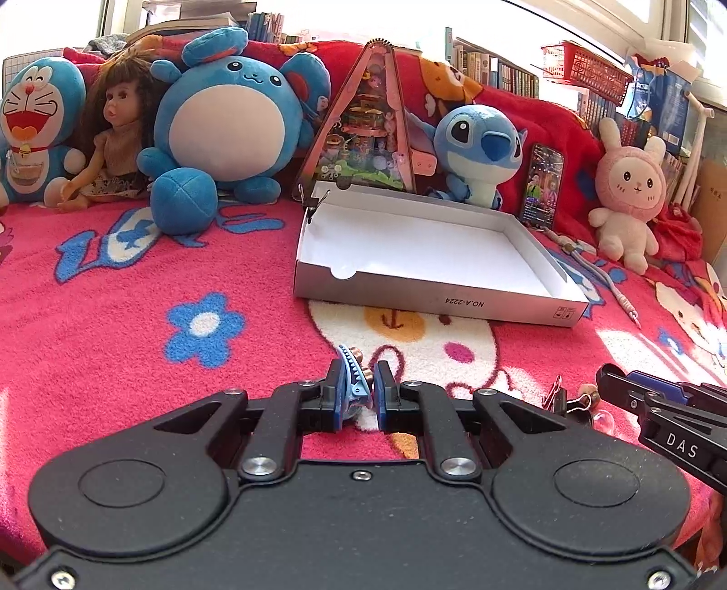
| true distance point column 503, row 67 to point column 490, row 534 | 72 cm |
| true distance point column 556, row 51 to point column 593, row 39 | 23 cm |
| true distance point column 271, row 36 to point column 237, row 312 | 45 cm |
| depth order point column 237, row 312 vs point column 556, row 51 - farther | point column 556, row 51 |
